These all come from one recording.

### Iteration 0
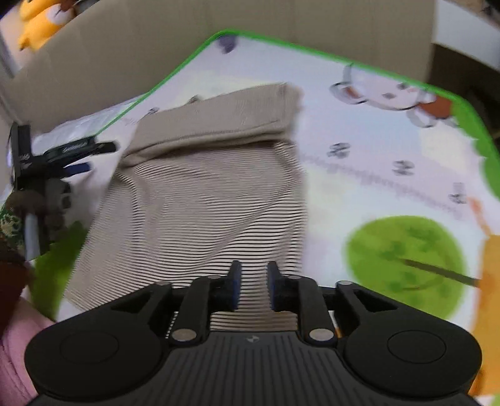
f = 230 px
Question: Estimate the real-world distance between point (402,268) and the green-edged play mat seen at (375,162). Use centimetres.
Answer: 14.1 cm.

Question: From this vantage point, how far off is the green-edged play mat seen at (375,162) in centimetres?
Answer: 26.4 cm.

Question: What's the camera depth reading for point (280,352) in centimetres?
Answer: 5.1 cm.

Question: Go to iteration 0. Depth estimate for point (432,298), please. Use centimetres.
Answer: 16.0 cm.


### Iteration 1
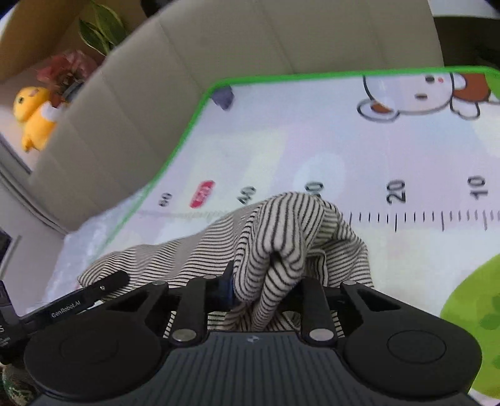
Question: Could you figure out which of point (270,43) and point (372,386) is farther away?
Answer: Point (270,43).

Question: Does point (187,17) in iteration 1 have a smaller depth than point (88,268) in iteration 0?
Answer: No.

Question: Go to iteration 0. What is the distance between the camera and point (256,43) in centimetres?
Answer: 41.3 cm.

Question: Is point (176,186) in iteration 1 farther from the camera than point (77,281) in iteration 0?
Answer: Yes.

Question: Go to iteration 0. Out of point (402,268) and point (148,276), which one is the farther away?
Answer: Point (148,276).

